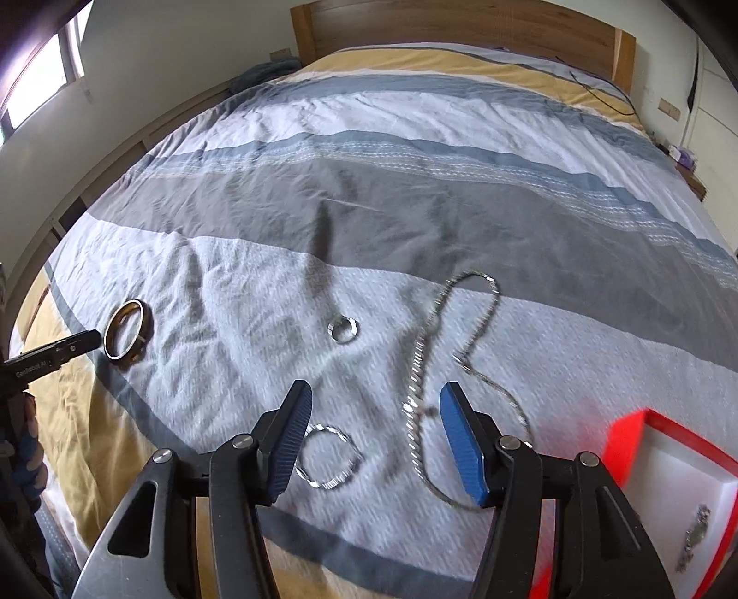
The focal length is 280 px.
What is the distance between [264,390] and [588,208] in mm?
360

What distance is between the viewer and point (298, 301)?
0.673ft

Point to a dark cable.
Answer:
(603, 101)

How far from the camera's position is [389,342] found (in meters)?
0.18

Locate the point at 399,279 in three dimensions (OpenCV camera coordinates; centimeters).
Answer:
(1.7, -2.5, 20.6)

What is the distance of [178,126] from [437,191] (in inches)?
65.67

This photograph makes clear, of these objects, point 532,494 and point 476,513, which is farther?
point 476,513

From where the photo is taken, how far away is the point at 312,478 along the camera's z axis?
0.455ft

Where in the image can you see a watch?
(696, 534)

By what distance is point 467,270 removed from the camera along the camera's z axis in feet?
0.67

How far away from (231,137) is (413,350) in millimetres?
638

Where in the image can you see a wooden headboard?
[461,23]

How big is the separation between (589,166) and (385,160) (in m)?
0.32

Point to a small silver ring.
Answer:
(343,330)

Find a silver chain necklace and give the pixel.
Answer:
(467, 366)

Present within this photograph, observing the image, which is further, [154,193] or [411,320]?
[154,193]

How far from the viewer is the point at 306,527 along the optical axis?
0.12 metres

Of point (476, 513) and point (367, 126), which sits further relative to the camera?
point (367, 126)

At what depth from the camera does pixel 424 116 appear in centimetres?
40.8

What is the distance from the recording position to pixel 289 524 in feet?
0.40

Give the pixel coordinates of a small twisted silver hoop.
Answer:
(330, 455)

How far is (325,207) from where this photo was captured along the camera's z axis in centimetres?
26.0

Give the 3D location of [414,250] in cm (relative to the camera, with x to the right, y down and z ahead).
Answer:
(3.0, -5.0, 22.0)
